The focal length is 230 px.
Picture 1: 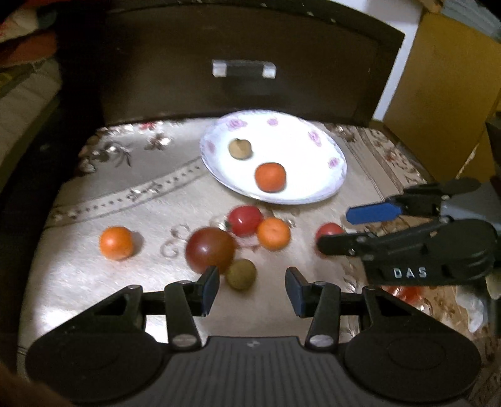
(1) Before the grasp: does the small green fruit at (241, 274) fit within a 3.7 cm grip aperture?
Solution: yep
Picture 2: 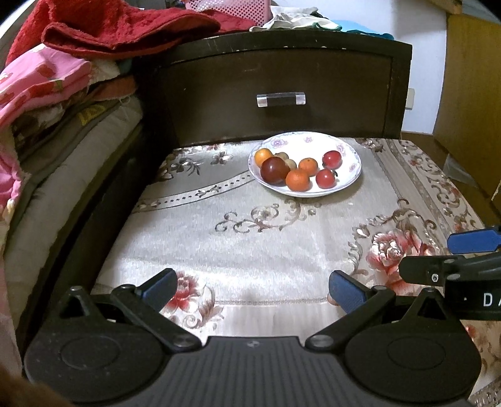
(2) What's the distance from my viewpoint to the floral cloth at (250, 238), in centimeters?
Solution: 29.2 cm
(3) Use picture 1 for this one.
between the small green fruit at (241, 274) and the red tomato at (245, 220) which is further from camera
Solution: the red tomato
